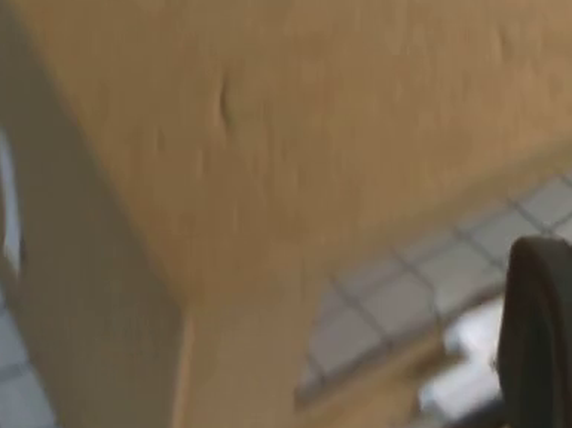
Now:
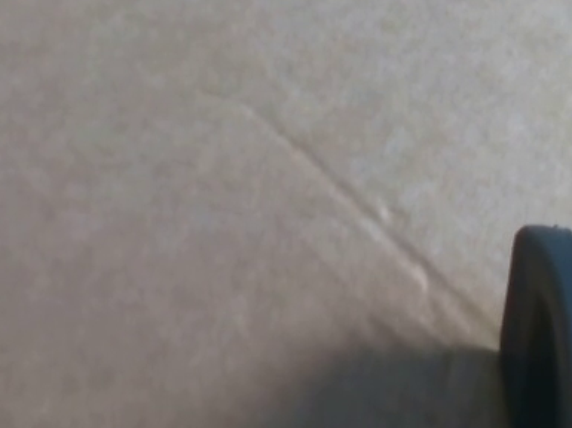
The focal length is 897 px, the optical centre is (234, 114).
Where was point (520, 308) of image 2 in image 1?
on the gripper
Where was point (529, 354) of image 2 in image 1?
on the gripper
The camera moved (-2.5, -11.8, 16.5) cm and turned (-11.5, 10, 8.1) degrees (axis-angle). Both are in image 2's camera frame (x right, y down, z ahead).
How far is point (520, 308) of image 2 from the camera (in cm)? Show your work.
In image 1: it moves with the camera, so can't triangulate
Depth ≈ 11.1 cm
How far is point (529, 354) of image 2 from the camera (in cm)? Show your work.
In image 1: it moves with the camera, so can't triangulate
Depth ≈ 10.6 cm
